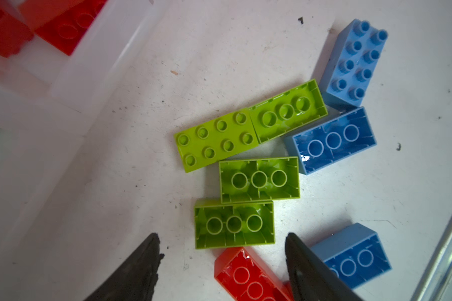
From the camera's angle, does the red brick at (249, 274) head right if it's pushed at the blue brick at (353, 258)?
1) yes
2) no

1

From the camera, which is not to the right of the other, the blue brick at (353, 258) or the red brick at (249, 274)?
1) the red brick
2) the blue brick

1

